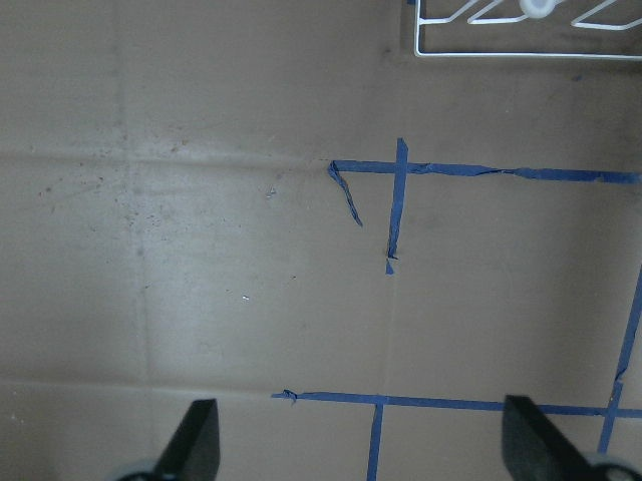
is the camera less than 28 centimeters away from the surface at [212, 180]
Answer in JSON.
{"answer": false}

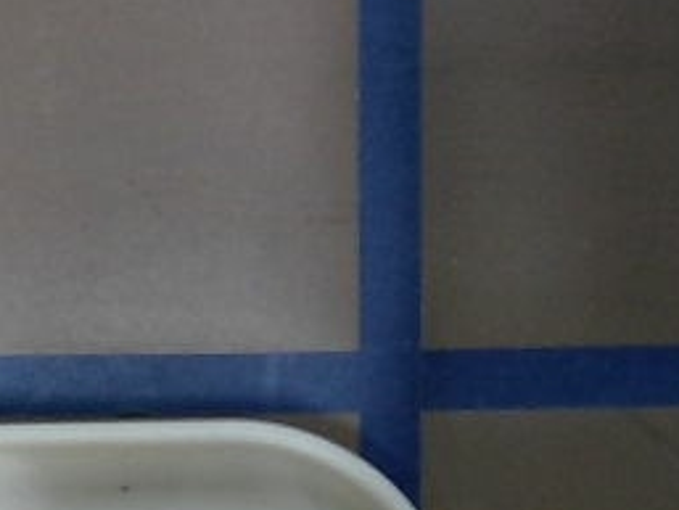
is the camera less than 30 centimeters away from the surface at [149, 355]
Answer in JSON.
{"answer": true}

